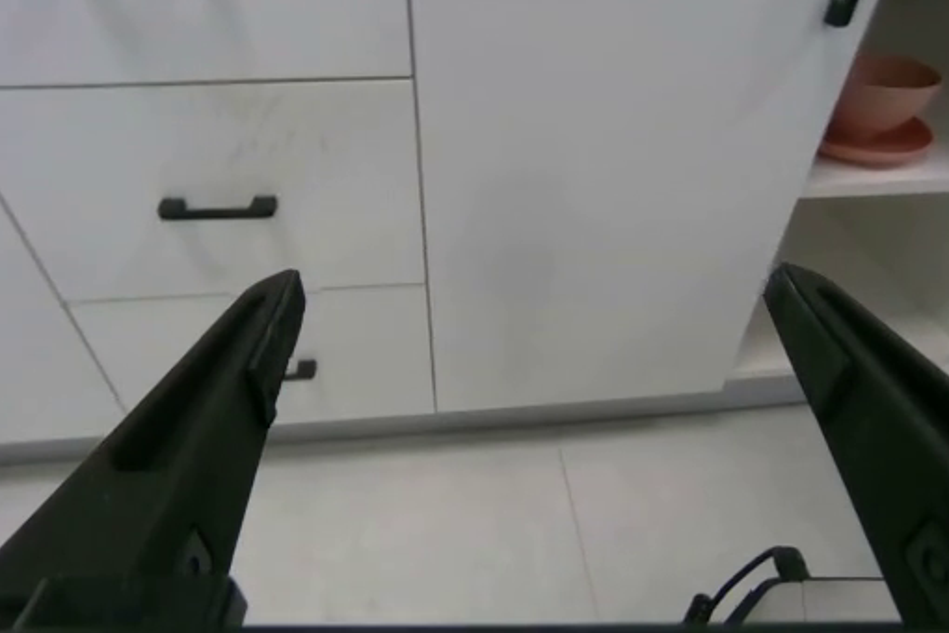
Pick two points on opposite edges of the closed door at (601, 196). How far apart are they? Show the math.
True size ≈ 36.4 cm
Edges: (425, 196), (797, 196)
Size in the image = 797 - 425 = 372 px
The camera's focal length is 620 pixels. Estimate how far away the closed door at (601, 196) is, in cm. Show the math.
Depth = focal length * true size / size in the image = 620 * 36.4 / 372 = 60.7 cm
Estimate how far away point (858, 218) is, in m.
1.03
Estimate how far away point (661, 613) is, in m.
0.71
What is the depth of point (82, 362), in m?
0.66
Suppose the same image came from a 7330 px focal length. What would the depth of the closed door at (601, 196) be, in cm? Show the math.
Depth = focal length * true size / size in the image = 7330 * 36.4 / 372 = 717.2 cm
